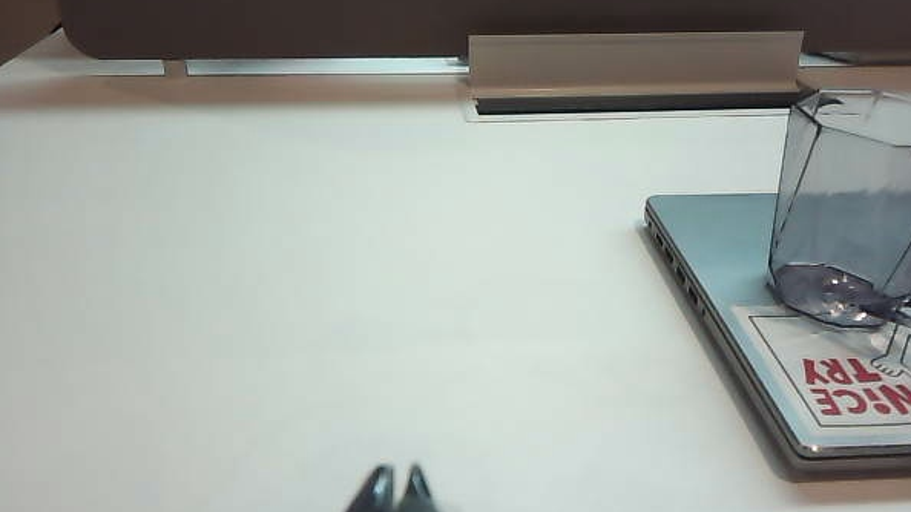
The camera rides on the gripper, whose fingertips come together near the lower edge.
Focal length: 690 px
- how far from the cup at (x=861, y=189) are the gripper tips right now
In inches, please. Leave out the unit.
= 12.6
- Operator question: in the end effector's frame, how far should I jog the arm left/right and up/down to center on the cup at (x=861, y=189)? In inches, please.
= right: 7.8, down: 3.0
